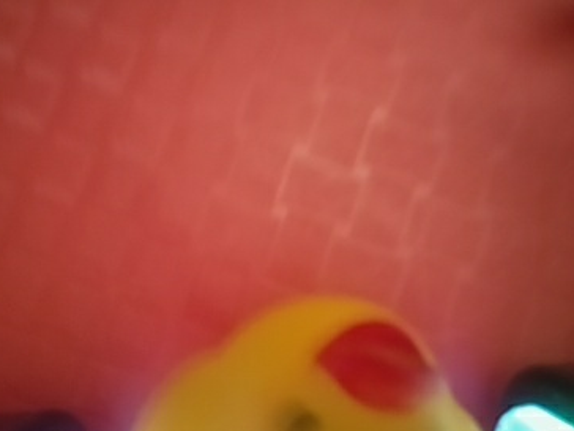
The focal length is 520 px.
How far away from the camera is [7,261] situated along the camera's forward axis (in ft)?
0.24

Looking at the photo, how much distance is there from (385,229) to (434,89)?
0.92 inches

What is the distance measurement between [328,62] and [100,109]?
3.5 centimetres

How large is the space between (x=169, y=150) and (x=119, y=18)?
0.071 feet

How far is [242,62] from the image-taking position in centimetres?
7.9

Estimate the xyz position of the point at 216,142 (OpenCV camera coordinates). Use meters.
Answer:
(-0.010, -0.011, 0.078)

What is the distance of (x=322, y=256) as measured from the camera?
0.08m

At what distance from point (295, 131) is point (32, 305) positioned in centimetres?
4.6

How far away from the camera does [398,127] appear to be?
0.261ft

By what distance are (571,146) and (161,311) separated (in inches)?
2.65

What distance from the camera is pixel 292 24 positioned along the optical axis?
0.08 meters

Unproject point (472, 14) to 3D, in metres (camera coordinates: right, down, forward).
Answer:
(0.029, -0.032, 0.081)

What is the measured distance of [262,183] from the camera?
78 millimetres

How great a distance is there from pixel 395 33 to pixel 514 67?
0.065ft

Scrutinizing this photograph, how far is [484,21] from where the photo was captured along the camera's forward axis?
0.265 ft

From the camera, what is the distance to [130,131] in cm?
7.7

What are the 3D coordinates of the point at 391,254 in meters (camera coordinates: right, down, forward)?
(0.015, 0.006, 0.076)

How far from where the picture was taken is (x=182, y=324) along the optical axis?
0.242ft
